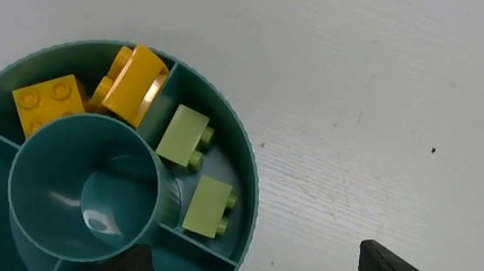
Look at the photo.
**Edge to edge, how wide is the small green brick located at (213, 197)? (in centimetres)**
1.9

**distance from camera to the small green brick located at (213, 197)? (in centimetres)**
25.1

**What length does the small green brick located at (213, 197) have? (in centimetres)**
3.2

